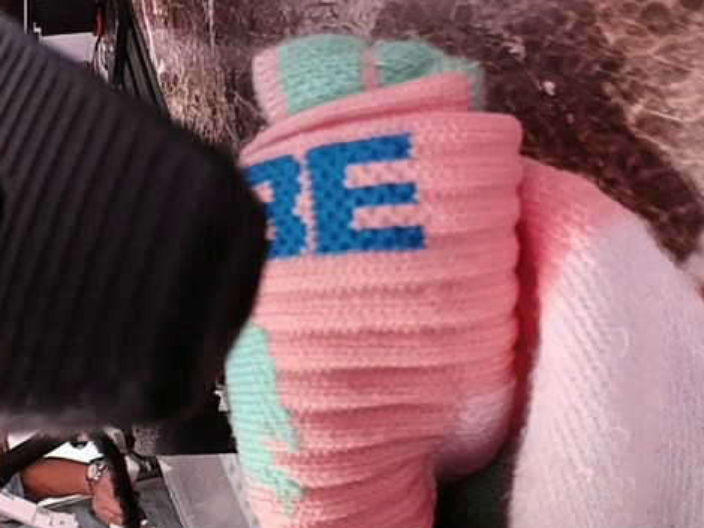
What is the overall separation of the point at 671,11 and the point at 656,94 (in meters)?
0.01

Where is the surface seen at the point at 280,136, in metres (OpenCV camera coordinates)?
(-0.009, -0.016, 0.062)

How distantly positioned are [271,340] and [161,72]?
0.26 meters

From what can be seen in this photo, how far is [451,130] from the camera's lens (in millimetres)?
57

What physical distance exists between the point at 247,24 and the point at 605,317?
5.87 inches

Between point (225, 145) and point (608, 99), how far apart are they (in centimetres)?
15.4

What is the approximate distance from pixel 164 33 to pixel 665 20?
0.863 feet

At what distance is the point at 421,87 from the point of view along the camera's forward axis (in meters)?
0.06

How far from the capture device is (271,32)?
0.14m

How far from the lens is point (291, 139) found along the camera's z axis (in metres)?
0.06

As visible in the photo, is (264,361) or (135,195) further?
(264,361)

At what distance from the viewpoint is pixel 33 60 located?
0.107 ft

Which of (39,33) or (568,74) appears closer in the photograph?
(568,74)

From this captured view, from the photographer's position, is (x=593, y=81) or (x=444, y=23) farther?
(x=444, y=23)

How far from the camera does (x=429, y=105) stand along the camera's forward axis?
0.06 m

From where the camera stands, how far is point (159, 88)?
272mm

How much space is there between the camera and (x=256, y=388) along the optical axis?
0.195 ft

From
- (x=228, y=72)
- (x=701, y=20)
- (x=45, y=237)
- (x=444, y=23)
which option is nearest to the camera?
(x=45, y=237)

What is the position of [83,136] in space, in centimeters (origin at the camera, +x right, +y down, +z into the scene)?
(-1.8, -0.8, 3.0)

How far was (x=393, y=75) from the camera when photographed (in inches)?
2.61

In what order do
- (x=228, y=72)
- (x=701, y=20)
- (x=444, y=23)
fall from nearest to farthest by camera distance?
(x=701, y=20) < (x=444, y=23) < (x=228, y=72)

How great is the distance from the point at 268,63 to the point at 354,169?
2.5 cm

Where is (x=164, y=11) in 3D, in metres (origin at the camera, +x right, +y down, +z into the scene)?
(-0.103, -0.138, 0.244)
